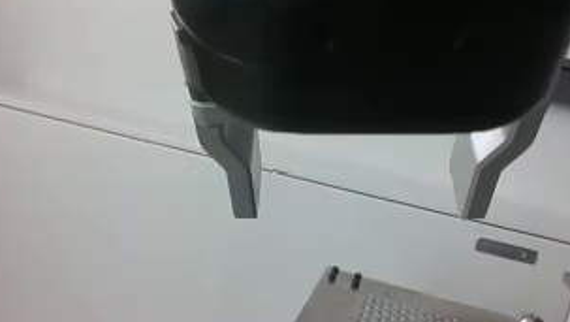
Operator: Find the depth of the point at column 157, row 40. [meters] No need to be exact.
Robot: 1.4 metres.
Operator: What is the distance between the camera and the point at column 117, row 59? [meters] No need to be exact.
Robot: 1.5 metres.
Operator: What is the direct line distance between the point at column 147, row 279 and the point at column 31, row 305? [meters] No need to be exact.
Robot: 0.3 metres.
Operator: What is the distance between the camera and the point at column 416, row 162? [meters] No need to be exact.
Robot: 1.2 metres.
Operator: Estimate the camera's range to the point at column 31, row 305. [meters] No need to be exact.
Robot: 1.4 metres.
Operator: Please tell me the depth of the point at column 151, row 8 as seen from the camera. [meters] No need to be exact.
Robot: 1.4 metres.
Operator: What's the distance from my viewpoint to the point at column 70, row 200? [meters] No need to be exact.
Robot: 1.3 metres.
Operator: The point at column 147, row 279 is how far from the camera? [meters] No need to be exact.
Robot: 1.3 metres.
